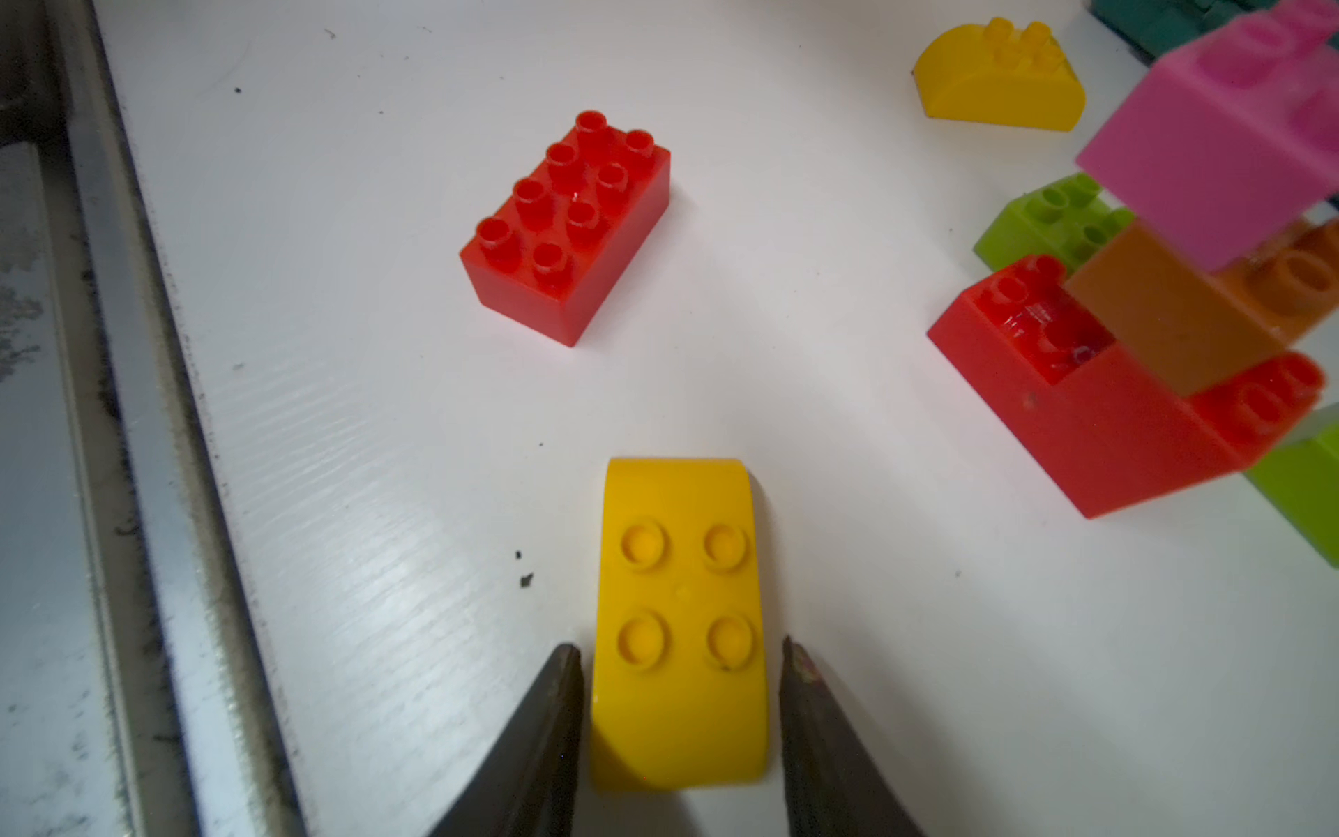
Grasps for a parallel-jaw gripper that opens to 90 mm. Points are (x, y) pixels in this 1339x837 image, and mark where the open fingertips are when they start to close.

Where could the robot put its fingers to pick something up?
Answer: [[485, 167], [688, 315]]

